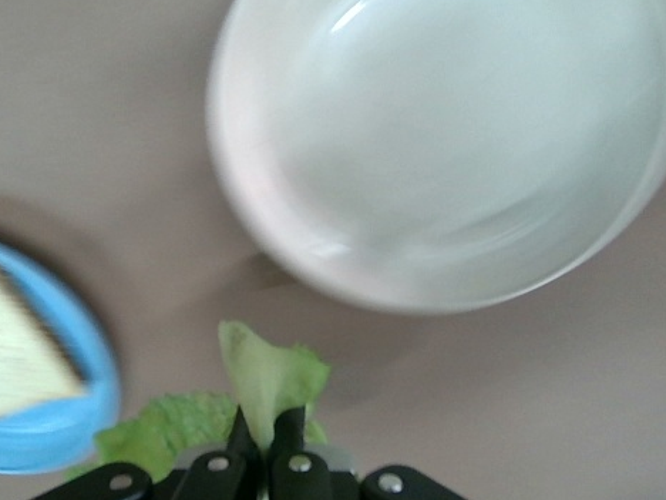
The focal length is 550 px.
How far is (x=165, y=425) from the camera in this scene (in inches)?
7.04

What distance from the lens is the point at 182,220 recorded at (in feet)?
0.979

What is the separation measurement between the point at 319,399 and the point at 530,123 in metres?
0.213

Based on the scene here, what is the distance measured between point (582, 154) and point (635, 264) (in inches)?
3.02

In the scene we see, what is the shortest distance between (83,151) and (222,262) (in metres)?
0.095

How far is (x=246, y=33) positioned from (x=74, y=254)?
0.559 feet

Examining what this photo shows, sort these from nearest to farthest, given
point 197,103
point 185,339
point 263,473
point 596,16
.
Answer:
point 263,473, point 596,16, point 197,103, point 185,339

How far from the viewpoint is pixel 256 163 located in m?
0.262

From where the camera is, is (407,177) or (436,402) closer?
(407,177)

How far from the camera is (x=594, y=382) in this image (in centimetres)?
33.9

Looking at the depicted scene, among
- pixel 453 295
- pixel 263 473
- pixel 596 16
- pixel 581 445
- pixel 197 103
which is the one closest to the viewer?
pixel 263 473

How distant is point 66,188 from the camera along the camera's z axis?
293 millimetres

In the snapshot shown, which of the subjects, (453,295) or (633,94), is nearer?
(633,94)

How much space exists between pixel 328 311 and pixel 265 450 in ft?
0.616

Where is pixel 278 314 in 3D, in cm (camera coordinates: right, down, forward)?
(-3.3, 3.7, 32.7)

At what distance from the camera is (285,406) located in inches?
5.78

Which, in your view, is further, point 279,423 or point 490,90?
point 490,90

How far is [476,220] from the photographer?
0.925ft

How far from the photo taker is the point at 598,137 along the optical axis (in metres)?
0.253

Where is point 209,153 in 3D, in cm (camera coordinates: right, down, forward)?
(-6.3, -4.9, 27.7)

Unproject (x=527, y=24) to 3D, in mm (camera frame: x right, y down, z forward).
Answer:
(83, -96, 233)

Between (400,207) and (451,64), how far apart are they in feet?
0.242

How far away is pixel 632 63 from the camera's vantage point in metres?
0.231
